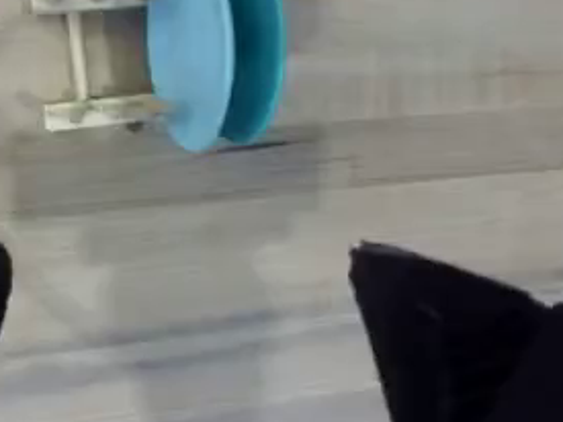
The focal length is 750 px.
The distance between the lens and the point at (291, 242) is 50.5 cm.
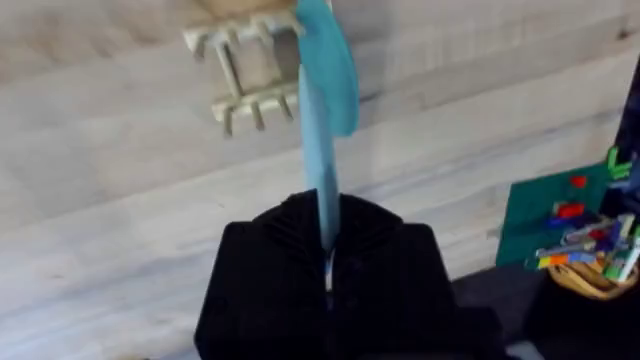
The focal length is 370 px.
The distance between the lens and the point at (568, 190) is 51.4 cm.
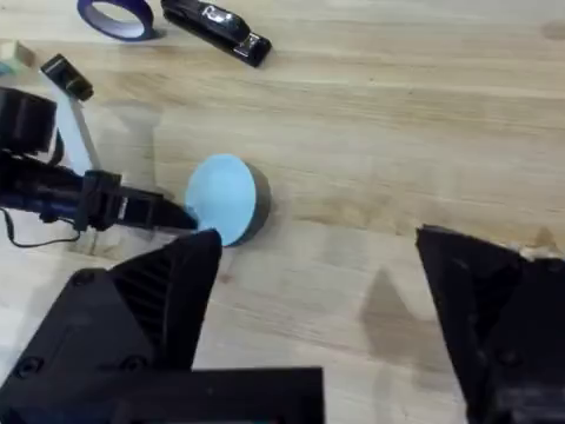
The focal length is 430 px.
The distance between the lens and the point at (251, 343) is 49.9 cm.
